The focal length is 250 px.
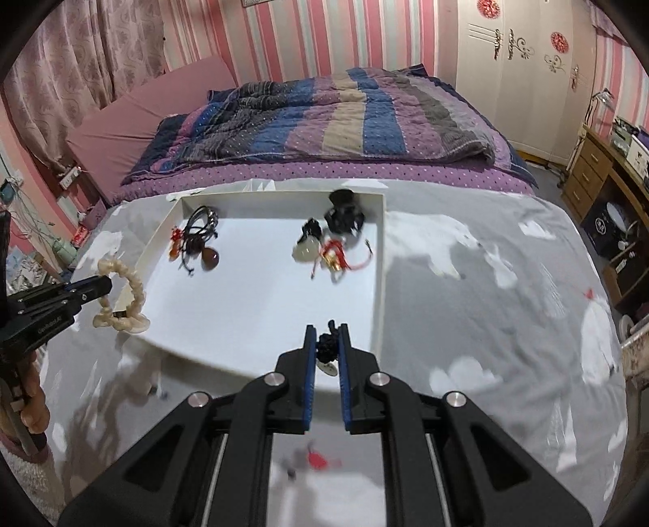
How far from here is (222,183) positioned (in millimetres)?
965

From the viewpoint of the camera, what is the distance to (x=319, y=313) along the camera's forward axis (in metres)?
0.257

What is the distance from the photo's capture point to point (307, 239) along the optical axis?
0.299 meters

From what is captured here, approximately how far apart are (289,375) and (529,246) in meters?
0.371

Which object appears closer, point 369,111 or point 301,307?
point 301,307

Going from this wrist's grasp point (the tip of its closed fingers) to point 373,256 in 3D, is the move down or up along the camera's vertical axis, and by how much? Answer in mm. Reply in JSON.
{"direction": "up", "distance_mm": 48}

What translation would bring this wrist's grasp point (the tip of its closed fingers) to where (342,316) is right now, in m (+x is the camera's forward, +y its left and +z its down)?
(0.124, -0.017, 0.015)

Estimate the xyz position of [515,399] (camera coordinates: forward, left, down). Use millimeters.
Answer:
(171, -194, 135)

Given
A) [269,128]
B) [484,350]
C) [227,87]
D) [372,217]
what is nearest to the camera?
[484,350]

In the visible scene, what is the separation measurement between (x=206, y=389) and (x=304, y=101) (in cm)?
151.0

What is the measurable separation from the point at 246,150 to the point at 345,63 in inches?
74.45

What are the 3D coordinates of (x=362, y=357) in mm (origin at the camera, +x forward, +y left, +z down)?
(91, -14, 35)

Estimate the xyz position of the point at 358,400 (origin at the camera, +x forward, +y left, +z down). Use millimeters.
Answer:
(68, -10, 41)

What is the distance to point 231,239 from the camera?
334 millimetres

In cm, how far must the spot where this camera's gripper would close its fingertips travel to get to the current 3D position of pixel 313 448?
13.4

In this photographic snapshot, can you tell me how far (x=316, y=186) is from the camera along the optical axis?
1.253ft

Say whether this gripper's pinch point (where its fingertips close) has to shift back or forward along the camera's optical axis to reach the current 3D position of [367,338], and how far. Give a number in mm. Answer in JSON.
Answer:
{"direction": "forward", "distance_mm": 107}

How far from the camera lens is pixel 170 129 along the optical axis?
3.975 ft

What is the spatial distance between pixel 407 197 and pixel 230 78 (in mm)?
2857

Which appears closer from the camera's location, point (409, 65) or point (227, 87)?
point (409, 65)

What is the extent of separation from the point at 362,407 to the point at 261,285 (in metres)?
0.236

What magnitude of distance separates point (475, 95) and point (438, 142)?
1.400 m

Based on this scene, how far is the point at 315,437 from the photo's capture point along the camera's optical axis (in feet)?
0.605

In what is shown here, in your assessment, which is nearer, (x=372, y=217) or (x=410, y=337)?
(x=410, y=337)

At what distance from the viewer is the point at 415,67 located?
69.82 inches

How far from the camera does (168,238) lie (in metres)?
0.345

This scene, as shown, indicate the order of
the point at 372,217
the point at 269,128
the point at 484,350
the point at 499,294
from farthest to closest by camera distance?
1. the point at 269,128
2. the point at 372,217
3. the point at 499,294
4. the point at 484,350
